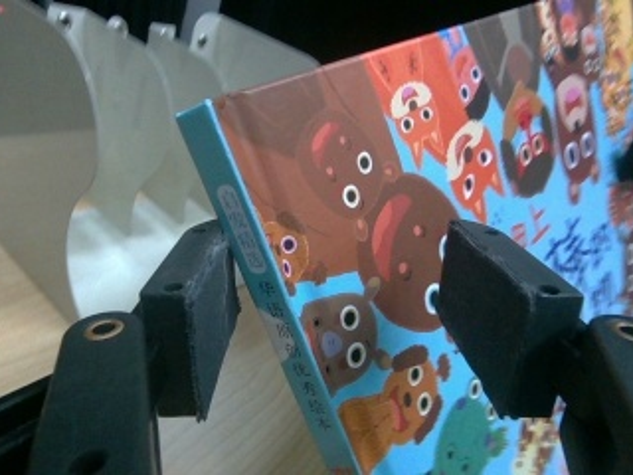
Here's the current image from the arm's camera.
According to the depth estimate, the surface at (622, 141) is 23 centimetres from the camera.
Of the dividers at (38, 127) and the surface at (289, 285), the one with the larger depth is the dividers at (38, 127).
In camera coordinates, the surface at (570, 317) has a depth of 7 centimetres.
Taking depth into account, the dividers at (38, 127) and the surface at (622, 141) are 30 centimetres apart.
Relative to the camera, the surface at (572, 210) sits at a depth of 20 centimetres.
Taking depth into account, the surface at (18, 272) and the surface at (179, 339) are 27 centimetres apart.
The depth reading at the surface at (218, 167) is 9 centimetres.
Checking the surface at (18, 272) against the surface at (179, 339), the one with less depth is the surface at (179, 339).
